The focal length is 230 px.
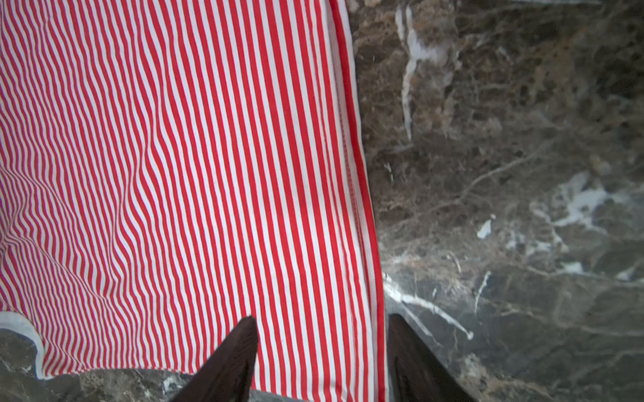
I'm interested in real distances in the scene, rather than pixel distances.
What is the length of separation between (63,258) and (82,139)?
0.411 ft

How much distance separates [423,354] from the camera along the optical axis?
7.1 centimetres

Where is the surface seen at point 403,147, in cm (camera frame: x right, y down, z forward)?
(5.1, -3.1, 14.1)

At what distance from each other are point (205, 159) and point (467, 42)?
0.619ft

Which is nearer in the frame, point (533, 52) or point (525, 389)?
point (533, 52)

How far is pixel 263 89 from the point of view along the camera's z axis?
15.8 centimetres

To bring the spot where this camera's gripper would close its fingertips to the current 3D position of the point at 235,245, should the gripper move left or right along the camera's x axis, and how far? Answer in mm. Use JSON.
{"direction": "left", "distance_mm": 69}

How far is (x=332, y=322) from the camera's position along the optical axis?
6.79 inches

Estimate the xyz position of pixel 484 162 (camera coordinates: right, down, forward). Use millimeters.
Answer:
(94, -20, 131)

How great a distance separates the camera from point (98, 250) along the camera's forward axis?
227mm

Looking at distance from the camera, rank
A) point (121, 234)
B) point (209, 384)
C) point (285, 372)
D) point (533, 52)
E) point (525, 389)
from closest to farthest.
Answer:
point (209, 384)
point (533, 52)
point (525, 389)
point (285, 372)
point (121, 234)

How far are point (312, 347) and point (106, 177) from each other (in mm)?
235

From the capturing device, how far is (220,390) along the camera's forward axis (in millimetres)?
63

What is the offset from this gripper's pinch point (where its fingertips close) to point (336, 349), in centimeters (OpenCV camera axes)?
(1.2, 5.8, 8.0)

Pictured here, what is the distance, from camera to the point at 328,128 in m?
0.151

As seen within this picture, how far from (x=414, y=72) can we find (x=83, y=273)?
0.350 metres

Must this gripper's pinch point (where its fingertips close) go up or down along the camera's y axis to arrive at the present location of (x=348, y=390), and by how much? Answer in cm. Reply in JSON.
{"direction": "down", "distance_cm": 9.0}

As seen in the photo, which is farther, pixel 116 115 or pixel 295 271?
pixel 116 115

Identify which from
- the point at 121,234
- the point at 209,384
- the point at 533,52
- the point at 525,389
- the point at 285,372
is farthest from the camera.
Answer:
the point at 121,234

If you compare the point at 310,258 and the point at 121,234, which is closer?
the point at 310,258

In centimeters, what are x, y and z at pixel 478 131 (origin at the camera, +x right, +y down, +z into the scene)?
(9.0, -3.7, 13.0)

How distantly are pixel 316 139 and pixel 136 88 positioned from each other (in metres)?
0.160

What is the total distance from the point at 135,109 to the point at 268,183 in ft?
0.435

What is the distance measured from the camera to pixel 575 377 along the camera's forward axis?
0.135 m

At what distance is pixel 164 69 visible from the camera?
0.176 metres

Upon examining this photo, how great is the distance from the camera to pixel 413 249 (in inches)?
5.86

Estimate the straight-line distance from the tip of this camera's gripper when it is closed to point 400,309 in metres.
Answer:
0.086
